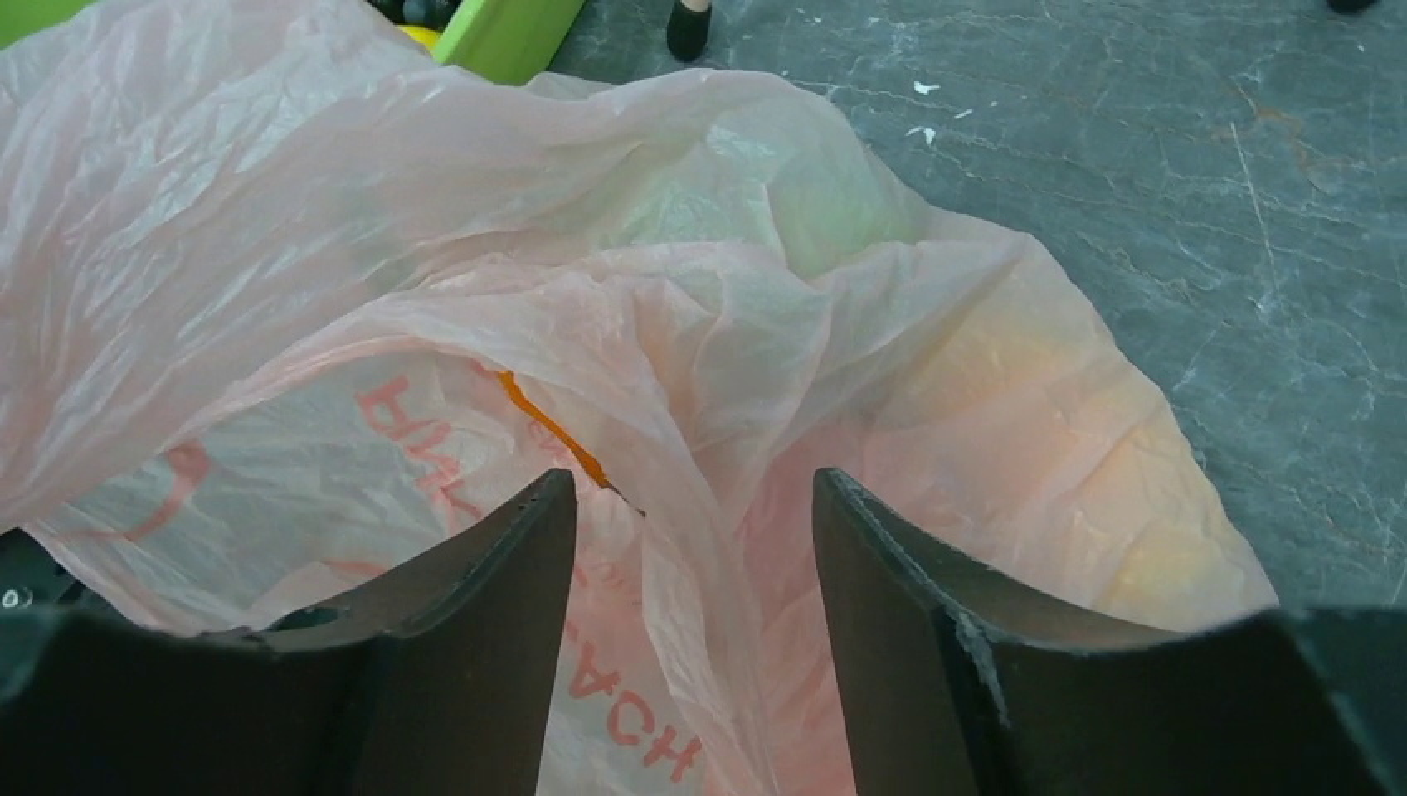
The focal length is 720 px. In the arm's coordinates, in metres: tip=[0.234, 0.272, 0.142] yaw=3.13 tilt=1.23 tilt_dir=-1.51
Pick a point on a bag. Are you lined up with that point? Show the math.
Bag: at (364, 257)
Spot straight below the gripper: (697, 486)
Error right in the image ≈ -0.080 m
Error up in the image ≈ 0.056 m
Image right, in the arm's axes = (cos(yaw), sin(yaw)) = (cos(3.13), sin(3.13)) = (-1.000, 0.012)
Image up, in the arm's axes = (-sin(yaw), cos(yaw)) = (-0.012, -1.000)
Move = error right * image right + error up * image up = -0.080 * (-1.000, 0.012) + 0.056 * (-0.012, -1.000) = (0.079, -0.057) m
Goal = tip + move = (0.234, 0.272) + (0.079, -0.057) = (0.313, 0.215) m
Length of the move = sqrt(0.079^2 + (-0.057)^2) = 0.097 m
Lined up (within 0.02 m)? 0.097 >= 0.02, so no
